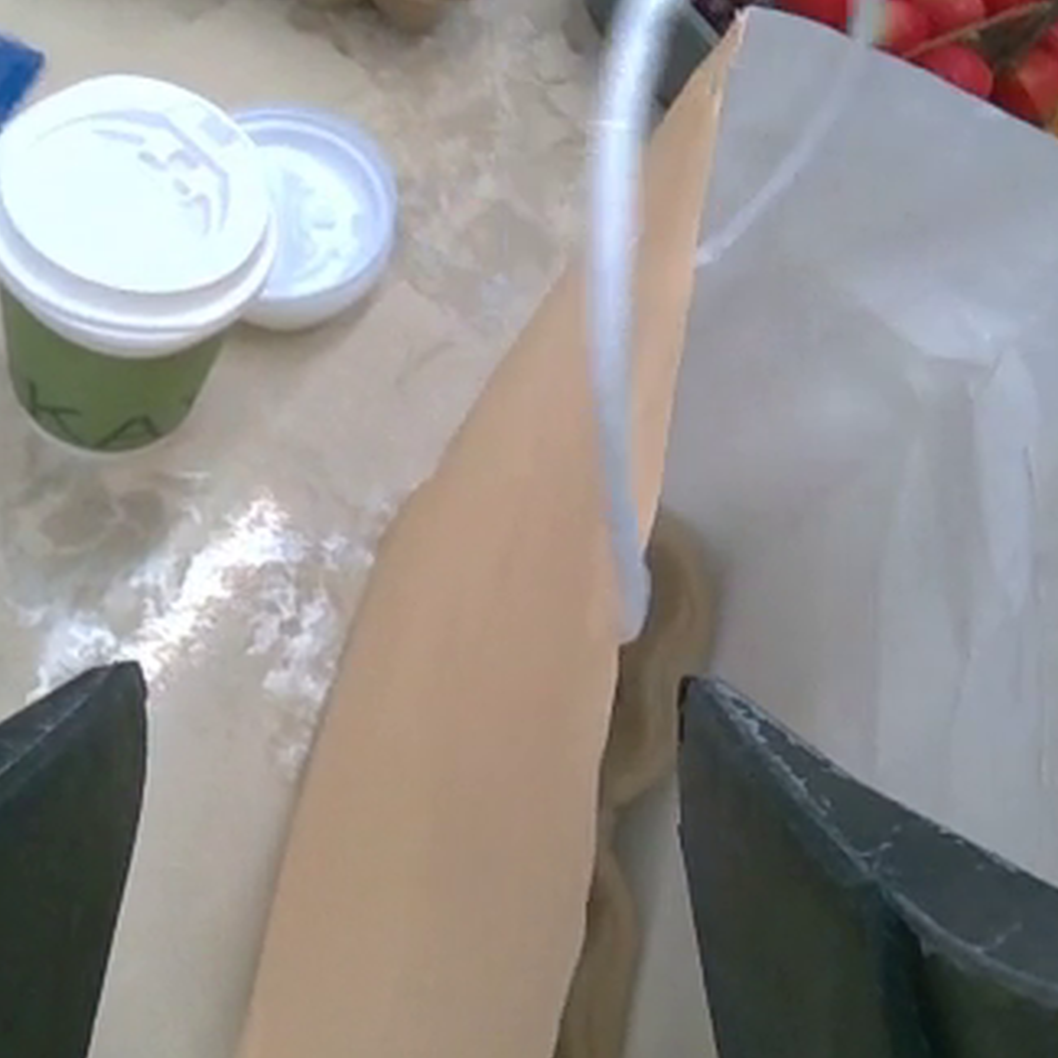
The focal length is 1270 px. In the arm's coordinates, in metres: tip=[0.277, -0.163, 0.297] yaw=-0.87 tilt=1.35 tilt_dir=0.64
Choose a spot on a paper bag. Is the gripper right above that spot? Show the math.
Paper bag: at (971, 581)
Spot straight below the gripper: (179, 1002)
Error right in the picture ≈ 0.161 m
Error up in the picture ≈ 0.078 m
Picture right, in the arm's axes = (cos(yaw), sin(yaw)) = (cos(-0.87), sin(-0.87)) = (0.645, -0.764)
Picture up, in the arm's axes = (-sin(yaw), cos(yaw)) = (0.764, 0.645)
Move = error right × picture right + error up × picture up = 0.161 × (0.645, -0.764) + 0.078 × (0.764, 0.645) = (0.163, -0.073) m
New position = tip + move = (0.277, -0.163) + (0.163, -0.073) = (0.440, -0.236) m
Length of the move = √(0.163² + (-0.073)²) = 0.179 m
Lined up (within 0.02 m)? 0.179 ≥ 0.02, so no
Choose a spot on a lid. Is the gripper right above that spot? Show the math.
Lid: at (330, 174)
Spot straight below the gripper: (179, 1002)
Error right in the picture ≈ 0.023 m
Error up in the picture ≈ 0.313 m
Picture right, in the arm's axes = (cos(yaw), sin(yaw)) = (cos(-0.87), sin(-0.87)) = (0.645, -0.764)
Picture up, in the arm's axes = (-sin(yaw), cos(yaw)) = (0.764, 0.645)
Move = error right × picture right + error up × picture up = 0.023 × (0.645, -0.764) + 0.313 × (0.764, 0.645) = (0.254, 0.184) m
New position = tip + move = (0.277, -0.163) + (0.254, 0.184) = (0.531, 0.021) m
Length of the move = √(0.254² + 0.184²) = 0.314 m
Lined up (within 0.02 m)? 0.314 ≥ 0.02, so no
